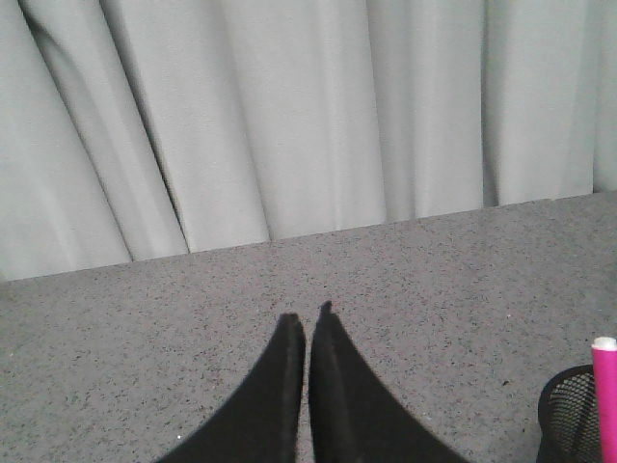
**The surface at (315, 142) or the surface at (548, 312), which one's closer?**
the surface at (548, 312)

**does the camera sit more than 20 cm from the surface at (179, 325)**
yes

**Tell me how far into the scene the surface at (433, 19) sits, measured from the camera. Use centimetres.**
about 50.7 cm

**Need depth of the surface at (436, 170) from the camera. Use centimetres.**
about 60.4 cm

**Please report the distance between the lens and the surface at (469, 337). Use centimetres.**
about 44.7 cm

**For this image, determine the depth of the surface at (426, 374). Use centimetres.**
about 41.6 cm

